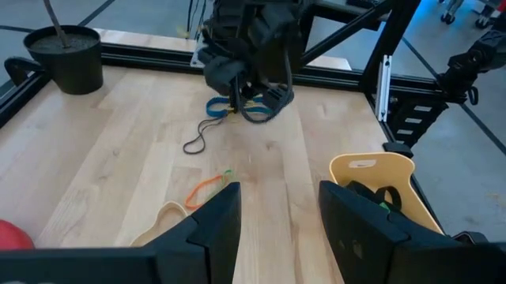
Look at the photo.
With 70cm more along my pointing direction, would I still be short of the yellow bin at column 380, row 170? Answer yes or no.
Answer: no
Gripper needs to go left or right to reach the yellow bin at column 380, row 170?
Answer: right
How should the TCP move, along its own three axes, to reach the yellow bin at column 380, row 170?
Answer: 18.8cm right, 12.1cm down, 27.1cm forward
